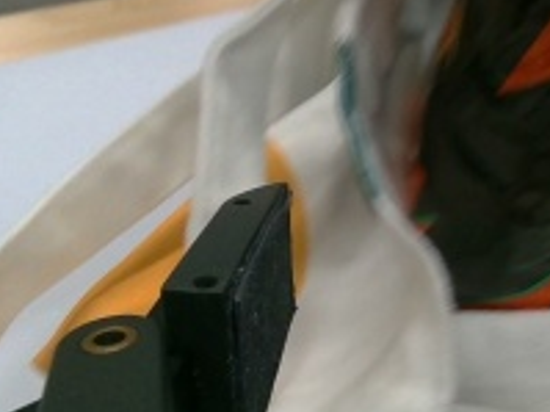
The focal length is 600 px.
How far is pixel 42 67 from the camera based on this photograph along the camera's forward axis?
361 millimetres

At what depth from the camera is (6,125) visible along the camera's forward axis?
0.32m

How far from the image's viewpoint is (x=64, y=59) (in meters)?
0.37

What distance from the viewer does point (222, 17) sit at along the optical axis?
0.42 metres

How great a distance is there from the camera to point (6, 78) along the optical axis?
0.35m

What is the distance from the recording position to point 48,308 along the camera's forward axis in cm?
24.7

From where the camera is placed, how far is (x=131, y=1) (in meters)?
0.47

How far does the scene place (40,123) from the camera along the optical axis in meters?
0.33

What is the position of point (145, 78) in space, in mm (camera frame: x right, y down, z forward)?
(-71, -72, 361)

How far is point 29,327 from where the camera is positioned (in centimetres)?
23.9
